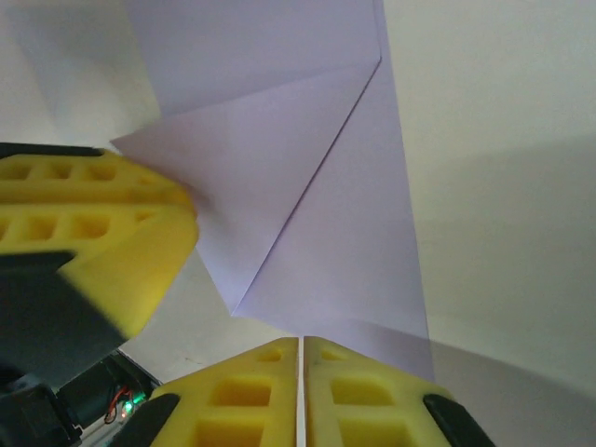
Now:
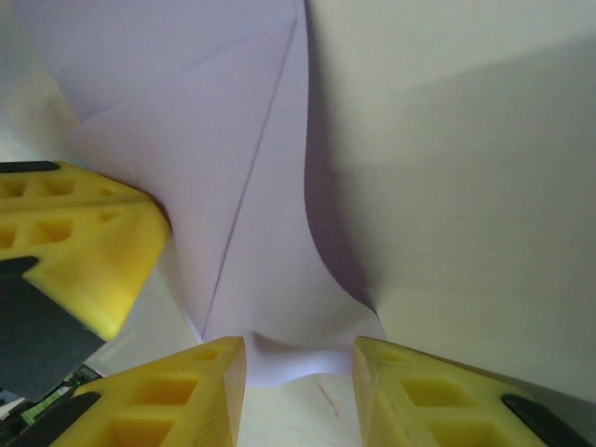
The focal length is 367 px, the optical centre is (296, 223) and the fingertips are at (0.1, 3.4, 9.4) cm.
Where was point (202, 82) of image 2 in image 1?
[283, 99]
